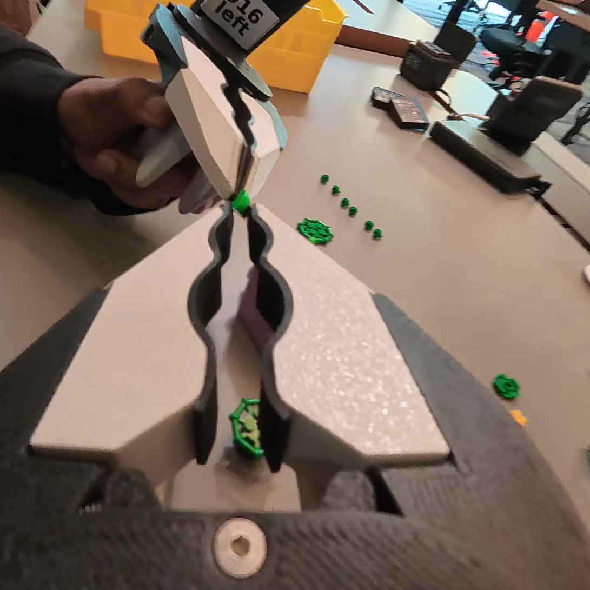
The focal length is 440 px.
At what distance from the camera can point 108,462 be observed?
0.207ft

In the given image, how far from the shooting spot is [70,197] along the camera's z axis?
0.963ft

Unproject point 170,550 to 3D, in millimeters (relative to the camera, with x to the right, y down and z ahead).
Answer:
(-15, 29, 52)

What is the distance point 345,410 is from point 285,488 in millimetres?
159

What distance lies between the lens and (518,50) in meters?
2.447

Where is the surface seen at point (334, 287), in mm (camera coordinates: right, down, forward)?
(8, -2, 99)

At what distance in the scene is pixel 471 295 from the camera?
364 millimetres

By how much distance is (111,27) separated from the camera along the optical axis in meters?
0.439

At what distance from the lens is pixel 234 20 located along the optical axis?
0.241 metres

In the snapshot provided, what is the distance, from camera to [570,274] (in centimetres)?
43.3

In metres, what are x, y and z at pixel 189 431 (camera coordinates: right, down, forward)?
(-0.018, 0.021, 0.071)

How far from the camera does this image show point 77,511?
0.057m

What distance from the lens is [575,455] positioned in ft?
0.948

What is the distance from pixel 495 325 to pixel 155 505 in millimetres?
332

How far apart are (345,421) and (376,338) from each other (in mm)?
20
